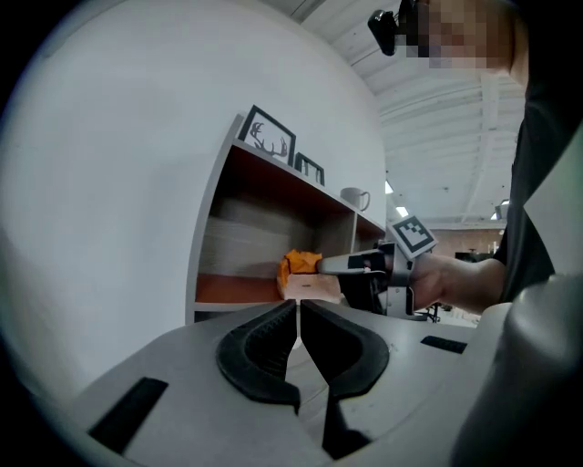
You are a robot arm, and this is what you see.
point column 314, row 173 range from camera = 41.0 centimeters.
viewer distance to point column 412, row 233 = 17.0 centimeters.
depth reading for the pack at column 299, row 268 = 23.0 centimeters.
farther of point column 334, row 171 and point column 284, row 232 = Point column 334, row 171.
point column 398, row 173 distance from lens = 213.7 centimeters.
farthest of point column 412, row 207 and point column 259, row 196 = Point column 412, row 207.
